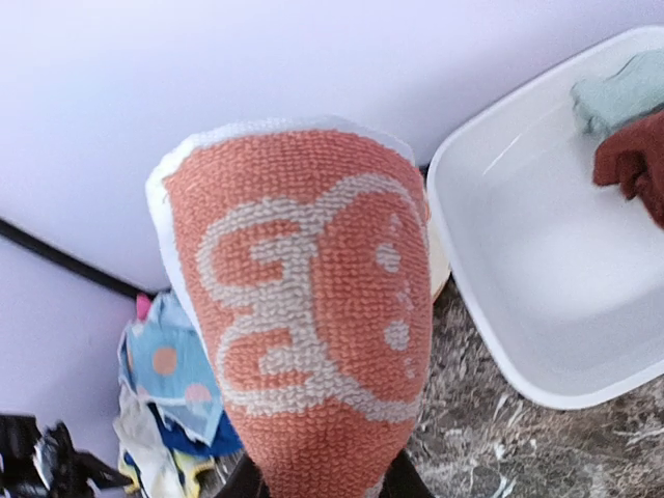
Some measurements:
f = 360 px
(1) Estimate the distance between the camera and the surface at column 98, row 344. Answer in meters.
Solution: Looks like 0.690 m.
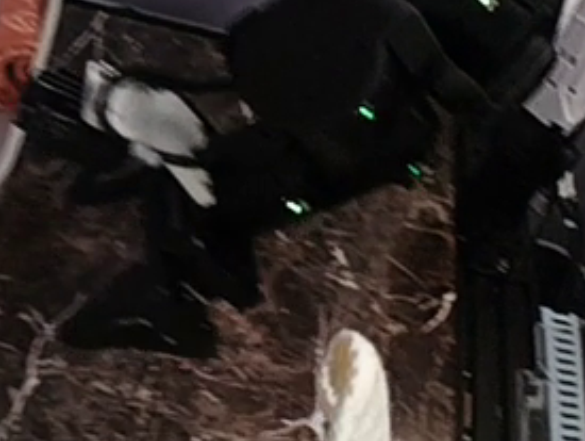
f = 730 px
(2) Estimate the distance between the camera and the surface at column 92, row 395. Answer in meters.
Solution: Looks like 0.516 m.
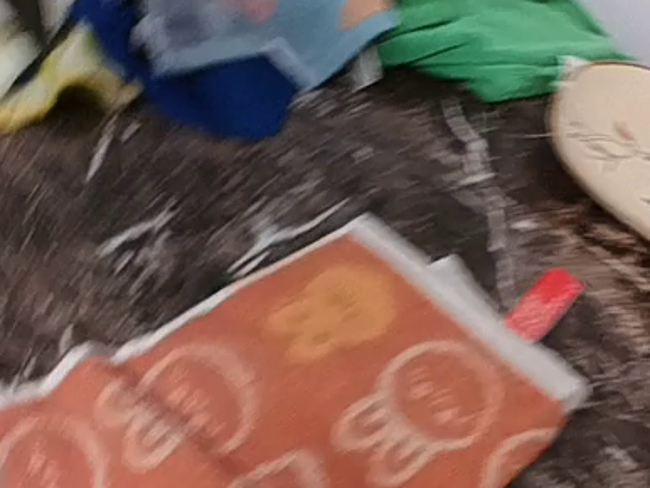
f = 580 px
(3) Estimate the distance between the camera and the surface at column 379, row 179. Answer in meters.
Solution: Looks like 0.320 m.
